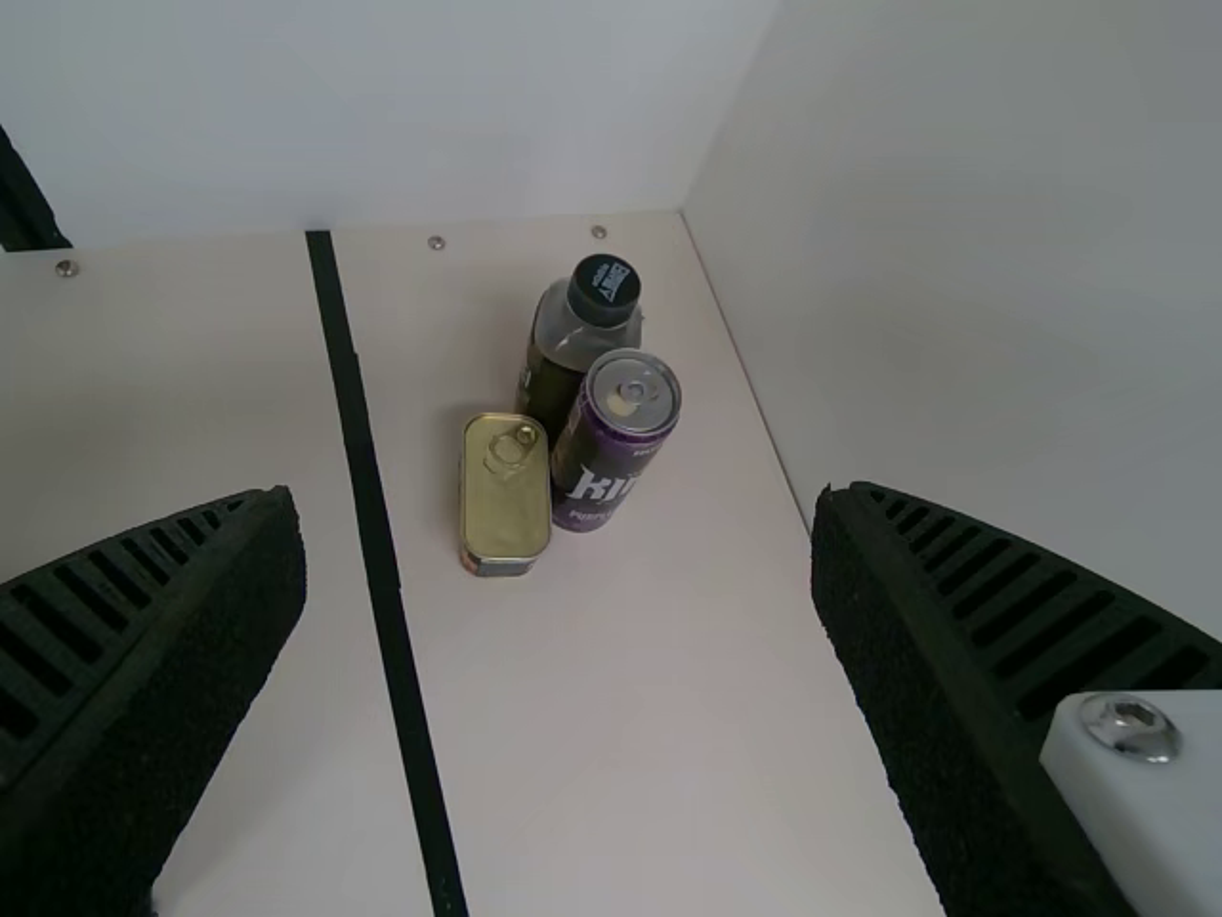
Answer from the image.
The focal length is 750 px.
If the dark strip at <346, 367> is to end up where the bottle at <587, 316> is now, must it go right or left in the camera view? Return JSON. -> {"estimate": "right"}
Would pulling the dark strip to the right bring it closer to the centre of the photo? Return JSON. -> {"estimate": "yes"}
